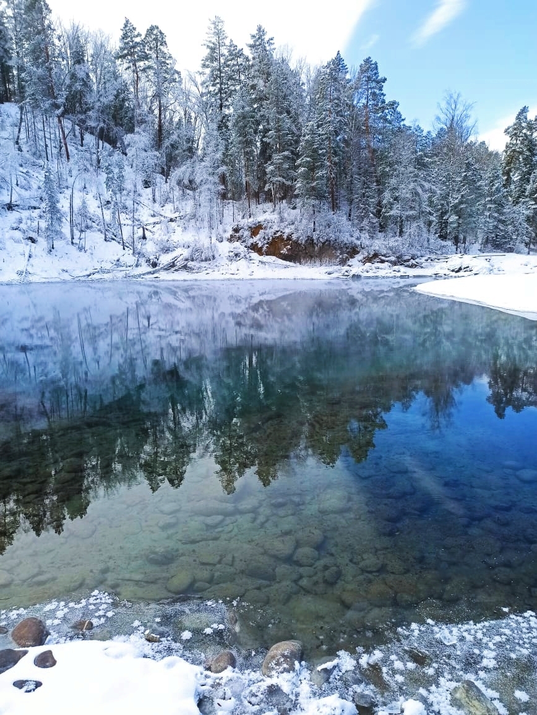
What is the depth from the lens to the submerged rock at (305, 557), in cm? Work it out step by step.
Edge pixels: (292, 556), (318, 556)
True span across the view ≈ 28.5 cm
Span in the image = 318 - 292 = 26 px
Focal length ≈ 410 px
Distance from the camera = focal length · true span / span in the image = 410 · 28.5 / 26 = 449.4 cm
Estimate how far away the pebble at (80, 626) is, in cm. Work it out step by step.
Edge pixels: (71, 629), (92, 623)
True span across the view ≈ 19.1 cm
Span in the image = √((92 - 71)² + (629 - 623)²) = 22 px
Distance from the camera = focal length · true span / span in the image = 410 · 19.1 / 22 = 356.0 cm
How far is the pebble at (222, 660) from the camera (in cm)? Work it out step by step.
Edge pixels: (207, 668), (236, 658)
True span across the view ≈ 23.1 cm
Span in the image = √((236 - 207)² + (668 - 658)²) = 31 px
Distance from the camera = focal length · true span / span in the image = 410 · 23.1 / 31 = 305.5 cm
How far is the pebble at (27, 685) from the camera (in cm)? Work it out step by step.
Edge pixels: (12, 685), (41, 685)
True span across the view ≈ 19.4 cm
Span in the image = 41 - 12 = 29 px
Distance from the camera = focal length · true span / span in the image = 410 · 19.4 / 29 = 274.3 cm
